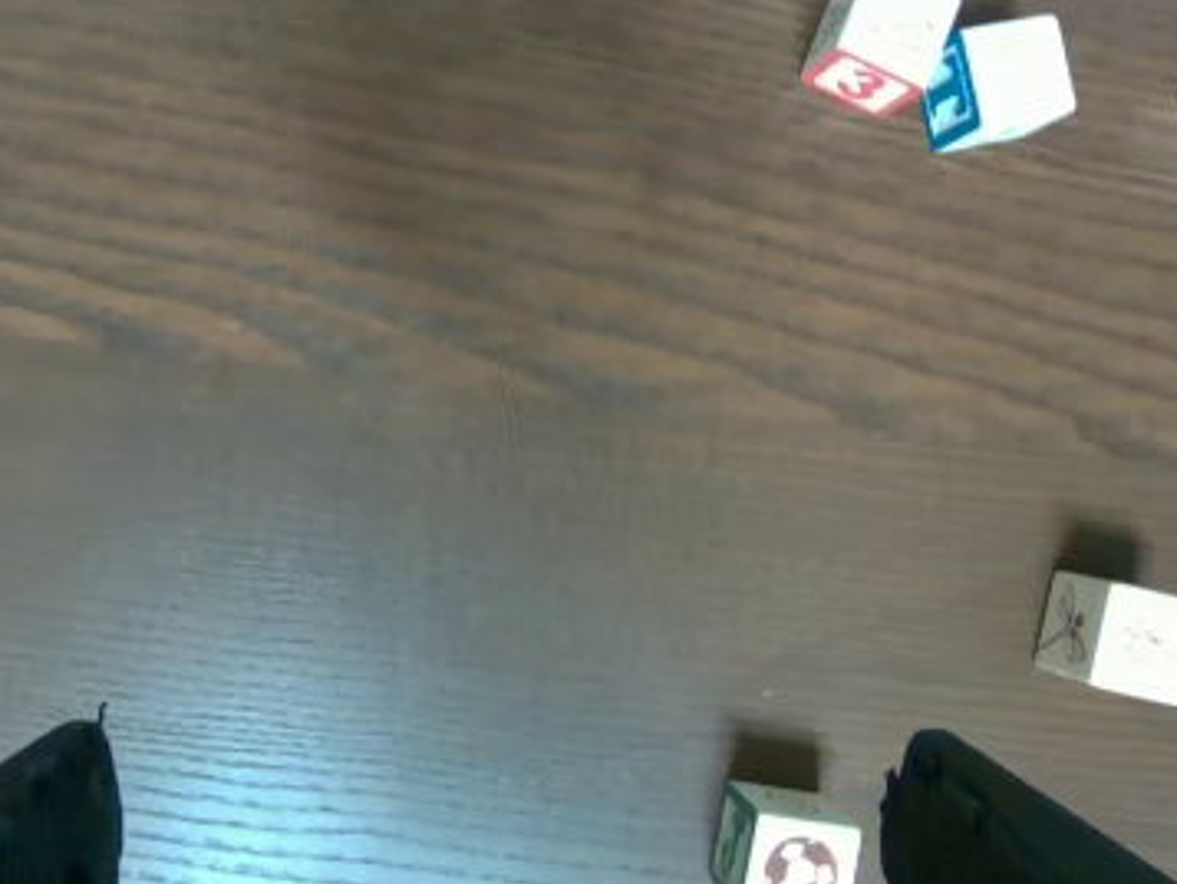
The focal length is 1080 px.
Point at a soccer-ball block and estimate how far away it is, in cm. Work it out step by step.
Location: (786, 842)
Edge pixels: (717, 846), (854, 869)
Size in the image = √((854 − 717)² + (869 − 846)²) = 139 px
Actual size ≈ 3.8 cm
Distance = focal length × actual size / size in the image = 1080 × 3.8 / 139 = 29.5 cm
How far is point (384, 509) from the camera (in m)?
0.312
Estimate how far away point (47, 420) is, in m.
0.302
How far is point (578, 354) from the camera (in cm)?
32.0
